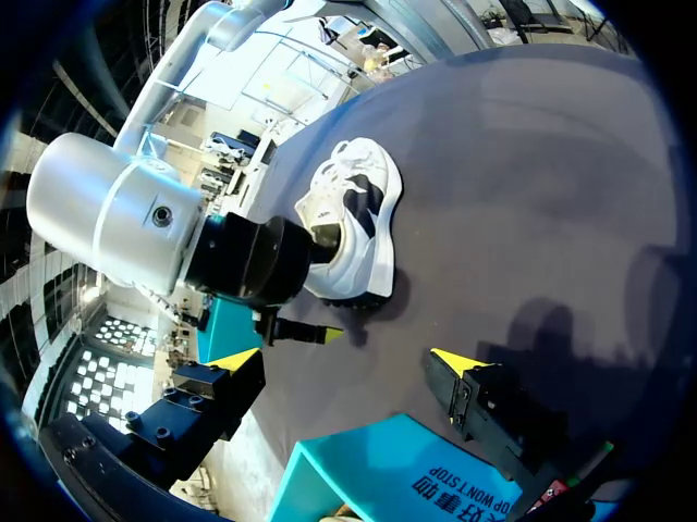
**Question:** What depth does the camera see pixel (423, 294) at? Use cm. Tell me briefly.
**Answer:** In camera coordinates, pixel (423, 294) has a depth of 25.9 centimetres.

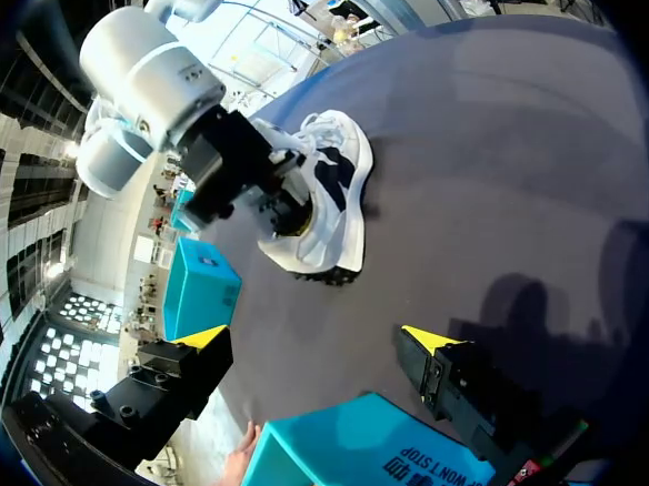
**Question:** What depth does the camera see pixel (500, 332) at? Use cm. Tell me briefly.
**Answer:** In camera coordinates, pixel (500, 332) has a depth of 15.6 centimetres.

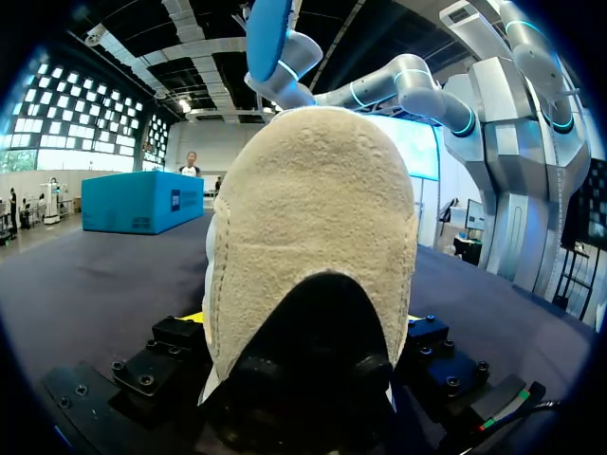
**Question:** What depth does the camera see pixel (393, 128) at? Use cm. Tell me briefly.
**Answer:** In camera coordinates, pixel (393, 128) has a depth of 178.4 centimetres.

